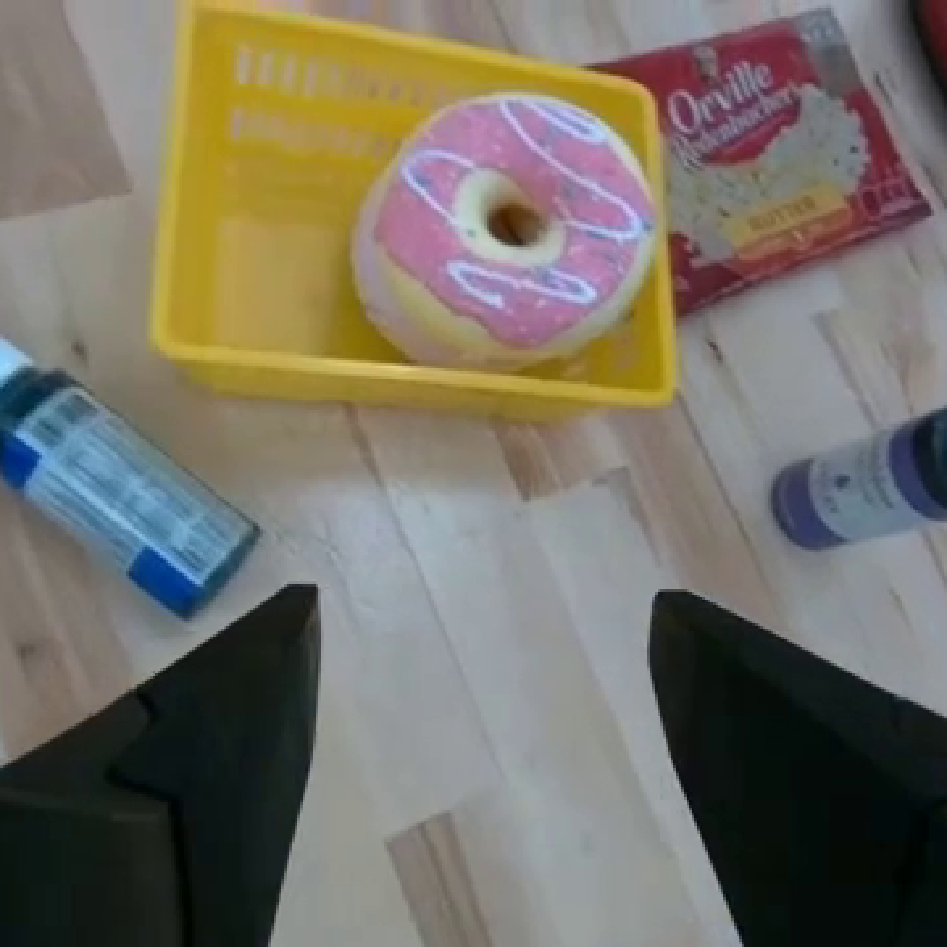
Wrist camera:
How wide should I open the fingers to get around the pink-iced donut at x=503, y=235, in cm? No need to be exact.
about 9 centimeters
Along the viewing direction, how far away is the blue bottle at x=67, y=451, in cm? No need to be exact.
about 23 centimeters
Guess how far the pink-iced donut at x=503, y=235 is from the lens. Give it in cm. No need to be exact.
about 26 centimeters
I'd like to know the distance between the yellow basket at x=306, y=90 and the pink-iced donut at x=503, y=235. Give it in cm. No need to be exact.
about 8 centimeters
